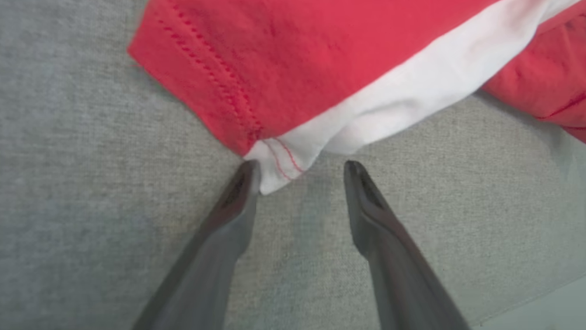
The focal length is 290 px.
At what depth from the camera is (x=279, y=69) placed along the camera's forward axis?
0.090 m

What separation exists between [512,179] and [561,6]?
9.4cm

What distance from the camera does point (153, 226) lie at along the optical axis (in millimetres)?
85

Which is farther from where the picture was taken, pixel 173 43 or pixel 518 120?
pixel 518 120

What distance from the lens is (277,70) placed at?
9.0cm

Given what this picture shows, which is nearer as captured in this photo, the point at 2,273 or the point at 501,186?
the point at 2,273

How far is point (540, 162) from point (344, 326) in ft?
0.573

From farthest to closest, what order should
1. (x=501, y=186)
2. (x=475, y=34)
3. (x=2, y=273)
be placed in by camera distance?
(x=501, y=186), (x=475, y=34), (x=2, y=273)

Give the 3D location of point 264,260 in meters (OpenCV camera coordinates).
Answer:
(-0.010, 0.033, 0.100)

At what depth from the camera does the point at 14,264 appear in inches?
2.75

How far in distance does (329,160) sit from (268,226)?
3.4 cm

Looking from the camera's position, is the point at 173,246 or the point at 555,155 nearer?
the point at 173,246

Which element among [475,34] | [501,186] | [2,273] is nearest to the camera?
[2,273]

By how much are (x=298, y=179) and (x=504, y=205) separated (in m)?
0.136

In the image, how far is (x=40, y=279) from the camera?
0.238ft

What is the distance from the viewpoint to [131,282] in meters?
0.082

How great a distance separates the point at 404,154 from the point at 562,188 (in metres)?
0.167

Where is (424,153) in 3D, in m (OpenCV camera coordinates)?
(0.062, -0.005, 0.134)

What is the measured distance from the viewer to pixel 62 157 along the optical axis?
74 millimetres

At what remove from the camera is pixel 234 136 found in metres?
0.093

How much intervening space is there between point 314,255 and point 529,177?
0.529 feet

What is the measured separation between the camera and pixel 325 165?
0.110 m

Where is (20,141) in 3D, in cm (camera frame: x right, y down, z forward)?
(-6.9, -0.6, 6.9)
